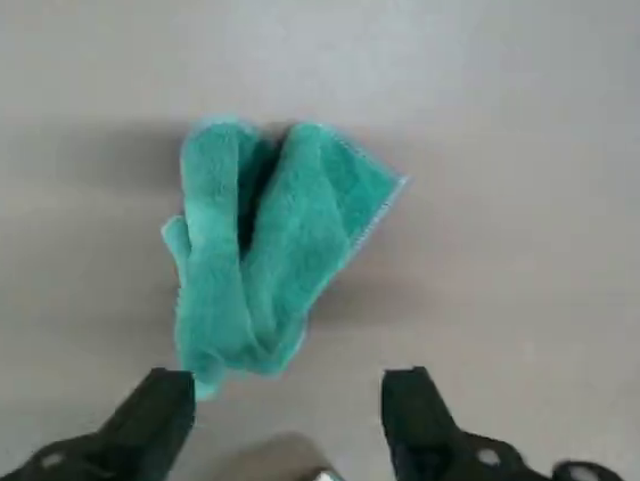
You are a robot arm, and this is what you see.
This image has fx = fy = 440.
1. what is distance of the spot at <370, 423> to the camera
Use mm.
306 mm
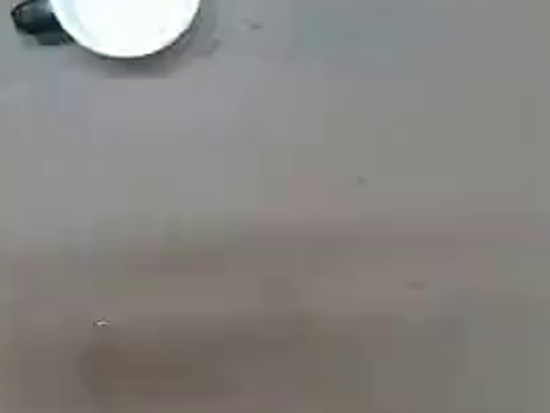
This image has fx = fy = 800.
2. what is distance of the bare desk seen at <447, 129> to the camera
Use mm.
614 mm
